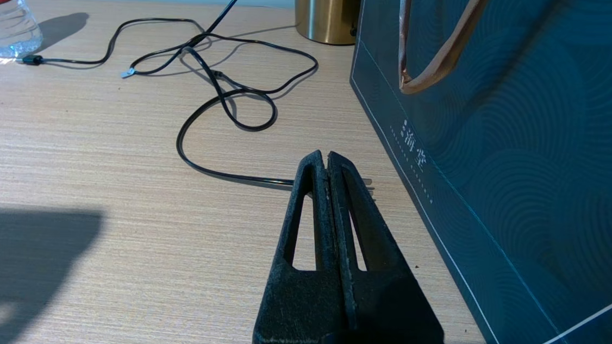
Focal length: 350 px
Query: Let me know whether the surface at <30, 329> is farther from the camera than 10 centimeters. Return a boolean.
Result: true
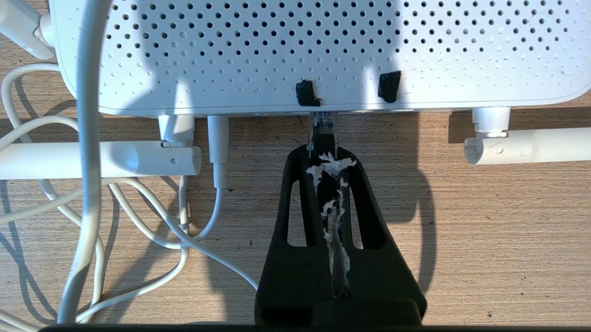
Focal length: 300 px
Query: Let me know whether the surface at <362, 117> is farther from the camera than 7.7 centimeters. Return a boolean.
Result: true
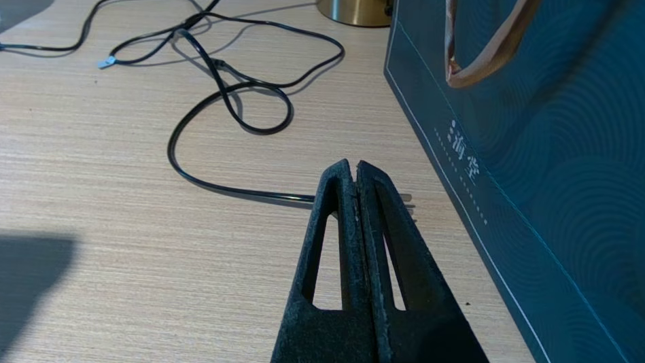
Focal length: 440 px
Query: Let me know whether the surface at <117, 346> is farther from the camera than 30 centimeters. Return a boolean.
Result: false
